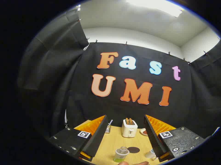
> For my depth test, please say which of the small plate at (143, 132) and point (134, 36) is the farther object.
Point (134, 36), it's more distant.
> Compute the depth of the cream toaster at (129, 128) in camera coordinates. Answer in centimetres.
About 46.4 centimetres.
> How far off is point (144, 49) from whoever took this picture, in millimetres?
998 millimetres or so.
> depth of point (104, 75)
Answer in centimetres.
About 91.9 centimetres from the camera.
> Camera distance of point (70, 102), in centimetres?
That's 88.1 centimetres.
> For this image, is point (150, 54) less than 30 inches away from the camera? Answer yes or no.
No
